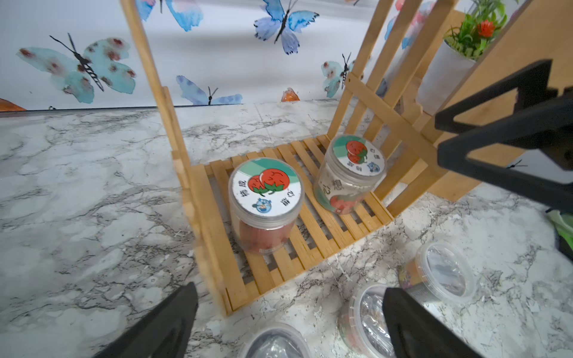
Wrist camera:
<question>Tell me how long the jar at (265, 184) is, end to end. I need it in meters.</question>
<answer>0.111 m.</answer>
